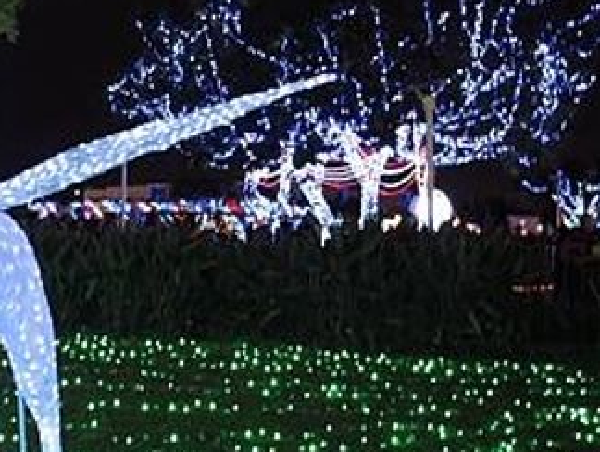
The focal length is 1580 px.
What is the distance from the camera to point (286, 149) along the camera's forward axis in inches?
1413

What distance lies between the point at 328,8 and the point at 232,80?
2782 millimetres

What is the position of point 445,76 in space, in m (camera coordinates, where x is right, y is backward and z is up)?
(3.00, -33.32, 3.10)

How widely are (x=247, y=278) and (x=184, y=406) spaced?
6356 mm

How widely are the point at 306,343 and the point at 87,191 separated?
2852 cm

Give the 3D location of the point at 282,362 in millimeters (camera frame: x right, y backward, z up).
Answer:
(-165, -14634, -1250)

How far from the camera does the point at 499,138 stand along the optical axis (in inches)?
1326

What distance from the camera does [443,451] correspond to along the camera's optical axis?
368 inches

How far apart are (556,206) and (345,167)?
11.7 m

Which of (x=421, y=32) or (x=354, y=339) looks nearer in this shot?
(x=354, y=339)

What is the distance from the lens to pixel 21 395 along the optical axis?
7.05m

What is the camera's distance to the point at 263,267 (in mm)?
17429

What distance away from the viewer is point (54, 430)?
7.11m

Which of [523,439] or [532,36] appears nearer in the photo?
[523,439]

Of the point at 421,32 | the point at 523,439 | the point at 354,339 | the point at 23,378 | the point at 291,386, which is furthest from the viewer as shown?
the point at 421,32

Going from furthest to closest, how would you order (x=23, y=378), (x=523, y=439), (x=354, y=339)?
(x=354, y=339)
(x=523, y=439)
(x=23, y=378)

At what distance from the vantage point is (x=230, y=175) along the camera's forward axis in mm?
45744

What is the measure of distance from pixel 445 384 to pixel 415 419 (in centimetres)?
224

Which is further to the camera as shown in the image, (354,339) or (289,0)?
(289,0)

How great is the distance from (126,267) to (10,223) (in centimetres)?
1141

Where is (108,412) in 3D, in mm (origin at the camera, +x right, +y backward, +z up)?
(-1319, -10873, -1285)

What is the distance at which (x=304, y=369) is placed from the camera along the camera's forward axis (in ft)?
45.9

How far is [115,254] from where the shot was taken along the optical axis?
18015 millimetres
